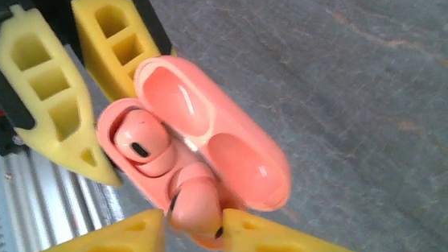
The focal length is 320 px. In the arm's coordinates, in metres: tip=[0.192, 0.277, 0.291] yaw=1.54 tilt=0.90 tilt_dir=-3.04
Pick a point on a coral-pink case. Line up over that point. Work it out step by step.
Coral-pink case: pixel (212, 129)
Where the gripper would land: (195, 224)
Gap right in the image ≈ 0.007 m
Gap up in the image ≈ 0.025 m
Image right, in the arm's axes = (cos(yaw), sin(yaw)) = (cos(1.54), sin(1.54)) = (0.031, 1.000)
Image up, in the arm's axes = (-sin(yaw), cos(yaw)) = (-1.000, 0.031)
Move = gap right × image right + gap up × image up = 0.007 × (0.031, 1.000) + 0.025 × (-1.000, 0.031) = (-0.025, 0.008) m
Target = tip + move = (0.192, 0.277) + (-0.025, 0.008) = (0.167, 0.285) m
Distance to move = √((-0.025)² + 0.008²) = 0.026 m
Lined up before moving (within 0.02 m)? 0.026 ≥ 0.02, so no
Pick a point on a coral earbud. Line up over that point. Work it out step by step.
Coral earbud: pixel (141, 138)
Where the gripper would land: (195, 224)
Gap right in the image ≈ -0.015 m
Gap up in the image ≈ 0.024 m
Image right, in the arm's axes = (cos(yaw), sin(yaw)) = (cos(1.54), sin(1.54)) = (0.031, 1.000)
Image up, in the arm's axes = (-sin(yaw), cos(yaw)) = (-1.000, 0.031)
Move = gap right × image right + gap up × image up = -0.015 × (0.031, 1.000) + 0.024 × (-1.000, 0.031) = (-0.024, -0.014) m
Target = tip + move = (0.192, 0.277) + (-0.024, -0.014) = (0.168, 0.263) m
Distance to move = √((-0.024)² + (-0.014)²) = 0.028 m
Lined up before moving (within 0.02 m)? 0.028 ≥ 0.02, so no
